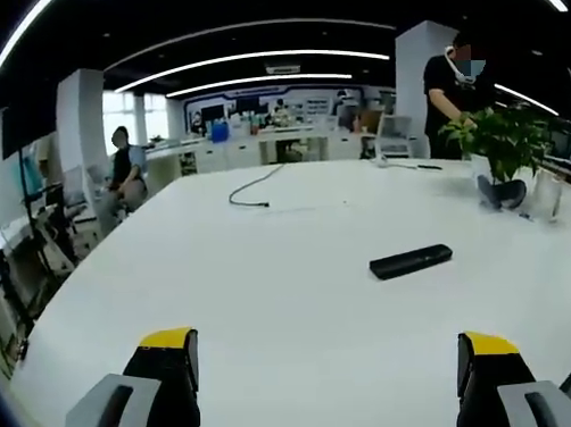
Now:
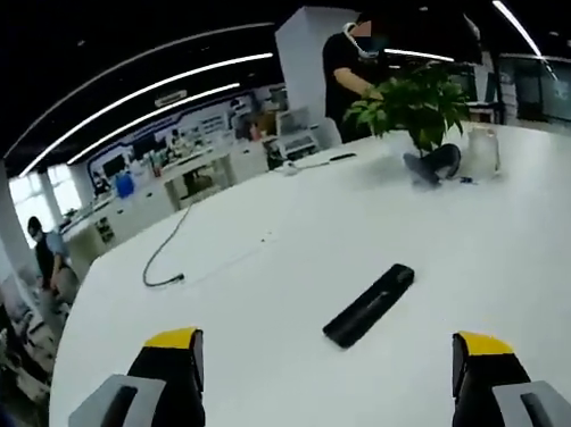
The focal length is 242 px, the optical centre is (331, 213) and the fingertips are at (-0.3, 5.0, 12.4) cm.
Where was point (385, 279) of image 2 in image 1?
[429, 250]
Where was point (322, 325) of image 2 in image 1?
[370, 259]
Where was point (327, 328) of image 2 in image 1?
[373, 262]
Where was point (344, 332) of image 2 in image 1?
[386, 270]
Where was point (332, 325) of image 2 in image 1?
[378, 262]
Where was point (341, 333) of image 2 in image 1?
[384, 270]
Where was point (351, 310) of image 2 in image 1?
[397, 258]
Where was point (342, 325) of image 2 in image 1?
[387, 265]
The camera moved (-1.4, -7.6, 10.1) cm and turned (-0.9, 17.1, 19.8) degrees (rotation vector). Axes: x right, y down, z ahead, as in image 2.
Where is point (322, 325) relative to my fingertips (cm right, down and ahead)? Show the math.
In image 1: (370, 259)
Lens distortion: too large to triangulate
Estimated depth ≈ 28.9 cm
Right of the camera ≈ -1.2 cm
Down from the camera ≈ 14.5 cm
From the fingertips = (right, down, depth) - fingertips = (-1.2, 14.5, 28.9) - (-0.3, 5.0, 12.4) = (-0.9, 9.5, 16.5) cm
Between the fingers? no
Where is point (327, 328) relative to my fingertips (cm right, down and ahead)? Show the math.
In image 1: (373, 262)
Lens distortion: too large to triangulate
Estimated depth ≈ 26.8 cm
Right of the camera ≈ -0.5 cm
Down from the camera ≈ 13.9 cm
From the fingertips = (right, down, depth) - fingertips = (-0.5, 13.9, 26.8) - (-0.3, 5.0, 12.4) = (-0.2, 8.9, 14.4) cm
Between the fingers? no
